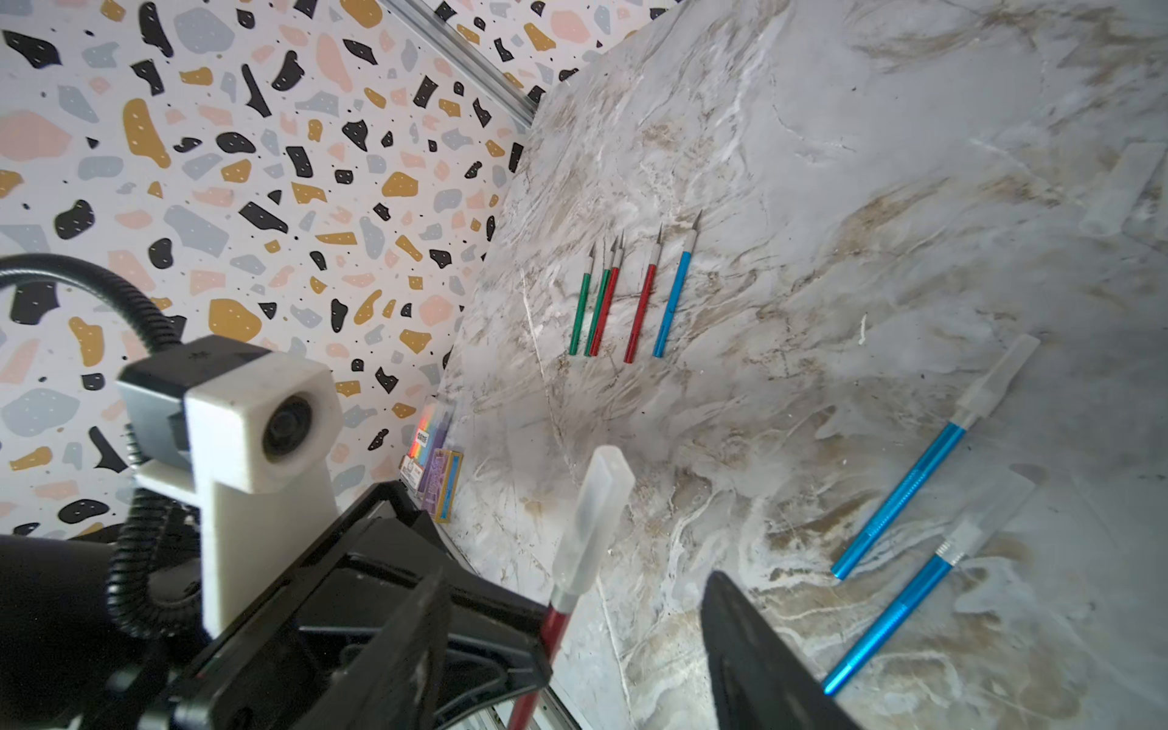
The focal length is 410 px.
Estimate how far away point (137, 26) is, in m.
0.516
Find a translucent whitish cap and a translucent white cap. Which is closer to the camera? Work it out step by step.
Translucent whitish cap: pixel (983, 393), depth ≈ 19.7 cm
Translucent white cap: pixel (610, 480), depth ≈ 9.7 cm
Comparison: 9.7 < 19.7
Closer: translucent white cap
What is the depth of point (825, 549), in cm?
23.2
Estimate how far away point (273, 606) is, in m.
0.135
